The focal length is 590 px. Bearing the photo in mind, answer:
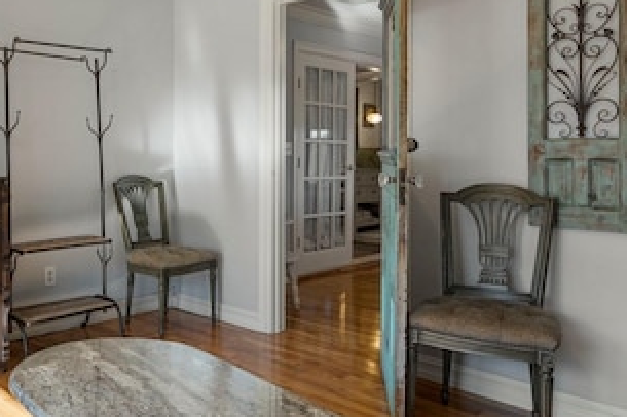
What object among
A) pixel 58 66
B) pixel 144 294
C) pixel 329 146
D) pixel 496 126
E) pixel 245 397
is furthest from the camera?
pixel 329 146

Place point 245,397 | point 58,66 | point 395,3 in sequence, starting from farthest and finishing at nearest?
1. point 58,66
2. point 395,3
3. point 245,397

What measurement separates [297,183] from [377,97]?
3.73 m

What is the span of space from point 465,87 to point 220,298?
86.2 inches

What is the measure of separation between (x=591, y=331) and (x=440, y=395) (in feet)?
2.39

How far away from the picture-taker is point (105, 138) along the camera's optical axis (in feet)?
12.9

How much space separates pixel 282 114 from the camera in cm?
387

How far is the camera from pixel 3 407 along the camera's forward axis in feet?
8.51

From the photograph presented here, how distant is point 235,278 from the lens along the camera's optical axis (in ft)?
13.6

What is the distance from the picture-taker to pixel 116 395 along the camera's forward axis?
1.51 meters

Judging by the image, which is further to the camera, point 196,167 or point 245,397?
point 196,167

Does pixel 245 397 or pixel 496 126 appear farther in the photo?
pixel 496 126

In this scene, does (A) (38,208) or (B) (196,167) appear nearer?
(A) (38,208)

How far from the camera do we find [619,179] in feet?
9.14

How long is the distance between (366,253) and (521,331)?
4.50 m

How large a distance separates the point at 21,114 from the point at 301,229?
9.76ft

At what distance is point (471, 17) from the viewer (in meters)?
3.05

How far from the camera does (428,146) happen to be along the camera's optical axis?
3244mm

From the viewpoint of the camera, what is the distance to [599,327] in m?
2.91

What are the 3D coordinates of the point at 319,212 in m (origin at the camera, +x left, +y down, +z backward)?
(-0.01, 0.02, -5.98)

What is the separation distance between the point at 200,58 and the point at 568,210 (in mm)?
2531

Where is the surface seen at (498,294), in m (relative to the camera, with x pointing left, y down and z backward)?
(-0.80, 0.37, -3.01)

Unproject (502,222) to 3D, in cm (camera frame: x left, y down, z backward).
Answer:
(-83, 5, -302)
